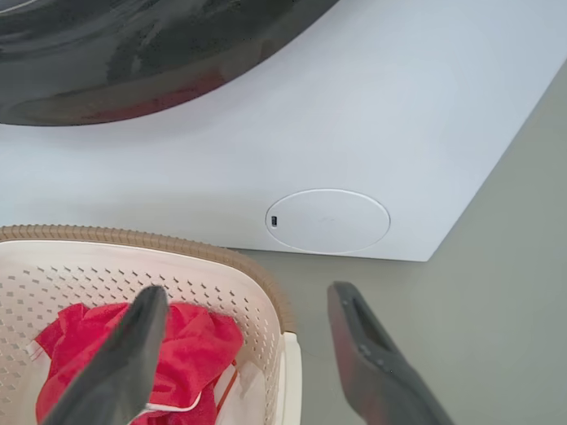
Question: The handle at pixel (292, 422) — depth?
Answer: 223 mm.

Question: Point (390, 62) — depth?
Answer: 219 mm.

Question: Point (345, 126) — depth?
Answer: 263 mm.

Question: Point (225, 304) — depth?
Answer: 329 mm.

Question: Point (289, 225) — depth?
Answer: 380 mm.

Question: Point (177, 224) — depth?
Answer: 395 mm.

